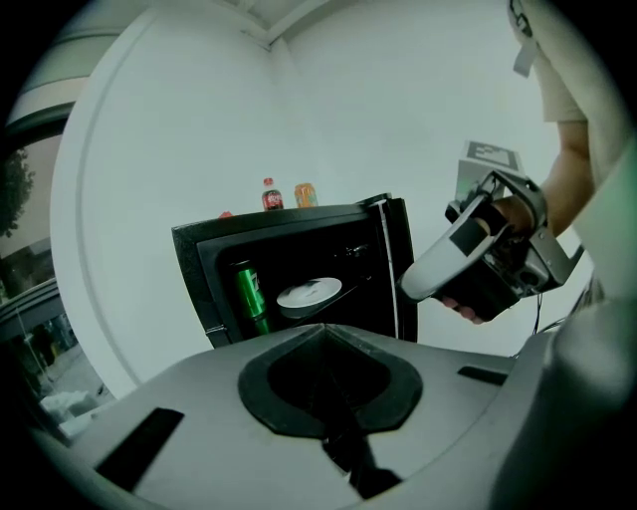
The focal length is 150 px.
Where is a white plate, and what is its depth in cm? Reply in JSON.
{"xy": [315, 291], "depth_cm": 32.6}
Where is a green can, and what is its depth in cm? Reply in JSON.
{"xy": [246, 280], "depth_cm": 26.5}
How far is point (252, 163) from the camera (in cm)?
54.8
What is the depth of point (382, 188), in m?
0.62
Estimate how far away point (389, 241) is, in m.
0.36
